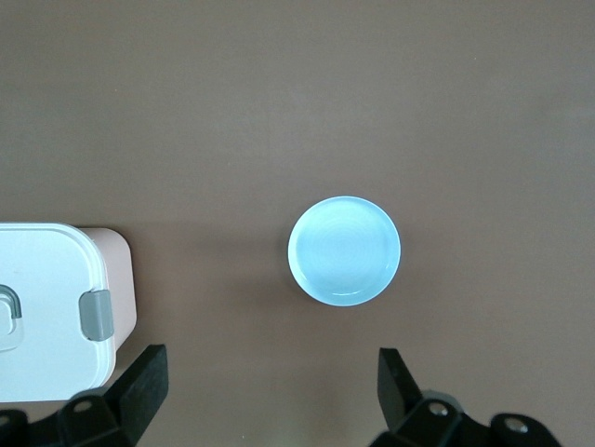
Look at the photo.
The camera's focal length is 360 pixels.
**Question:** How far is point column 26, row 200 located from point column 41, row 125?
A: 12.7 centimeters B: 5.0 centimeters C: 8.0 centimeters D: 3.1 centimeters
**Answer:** A: 12.7 centimeters

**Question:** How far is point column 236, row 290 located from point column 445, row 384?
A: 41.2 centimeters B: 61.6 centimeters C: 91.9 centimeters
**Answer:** A: 41.2 centimeters

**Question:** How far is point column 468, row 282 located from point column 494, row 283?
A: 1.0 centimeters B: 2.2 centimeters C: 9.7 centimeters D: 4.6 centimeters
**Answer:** D: 4.6 centimeters

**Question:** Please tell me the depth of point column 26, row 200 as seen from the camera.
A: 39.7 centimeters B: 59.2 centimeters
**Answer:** B: 59.2 centimeters

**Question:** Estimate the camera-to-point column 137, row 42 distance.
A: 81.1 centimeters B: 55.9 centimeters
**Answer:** B: 55.9 centimeters

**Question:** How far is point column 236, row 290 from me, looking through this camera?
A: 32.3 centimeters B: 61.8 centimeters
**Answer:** B: 61.8 centimeters

